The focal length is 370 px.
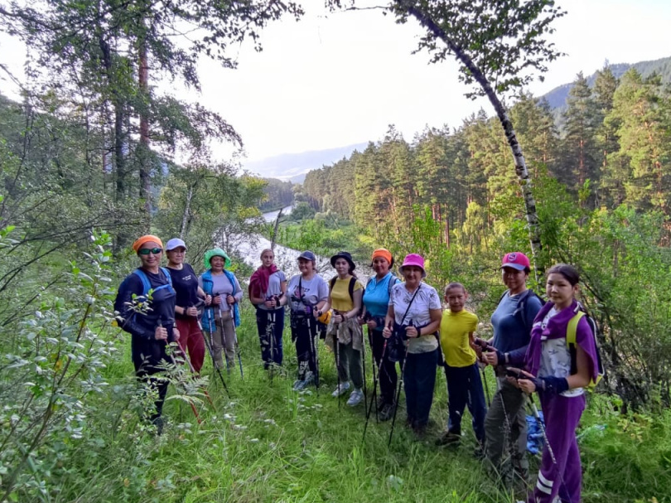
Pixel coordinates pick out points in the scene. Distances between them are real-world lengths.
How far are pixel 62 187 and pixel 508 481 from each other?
7.37 meters

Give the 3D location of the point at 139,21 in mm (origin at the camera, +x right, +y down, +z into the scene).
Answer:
(-2675, -3175, 5223)

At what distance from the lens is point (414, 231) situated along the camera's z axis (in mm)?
7968

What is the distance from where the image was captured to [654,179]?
1897 cm

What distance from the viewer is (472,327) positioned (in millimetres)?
3731

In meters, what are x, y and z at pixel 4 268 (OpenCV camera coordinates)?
(-3.80, 0.18, 4.67)

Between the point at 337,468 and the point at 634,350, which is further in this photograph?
the point at 634,350

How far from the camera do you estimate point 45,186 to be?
570 centimetres

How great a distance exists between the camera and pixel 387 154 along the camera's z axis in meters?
36.1

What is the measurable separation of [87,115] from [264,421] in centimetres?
707

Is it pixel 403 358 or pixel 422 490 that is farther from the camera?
pixel 403 358

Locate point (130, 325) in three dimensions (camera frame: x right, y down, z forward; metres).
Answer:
(-1.75, 0.63, 3.42)

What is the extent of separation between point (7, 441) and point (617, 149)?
30.7m

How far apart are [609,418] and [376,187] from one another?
1322 inches

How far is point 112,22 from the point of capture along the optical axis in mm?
4940

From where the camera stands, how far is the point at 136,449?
2.86 meters

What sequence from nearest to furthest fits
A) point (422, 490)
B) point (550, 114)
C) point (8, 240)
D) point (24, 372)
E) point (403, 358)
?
point (8, 240) < point (24, 372) < point (422, 490) < point (403, 358) < point (550, 114)

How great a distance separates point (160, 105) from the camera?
9233 millimetres

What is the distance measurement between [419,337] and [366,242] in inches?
741

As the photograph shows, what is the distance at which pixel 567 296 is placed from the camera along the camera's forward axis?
8.76 feet

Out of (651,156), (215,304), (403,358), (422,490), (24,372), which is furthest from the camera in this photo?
(651,156)

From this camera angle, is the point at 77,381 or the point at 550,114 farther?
the point at 550,114

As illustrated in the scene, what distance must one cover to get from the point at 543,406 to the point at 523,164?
11.6 ft
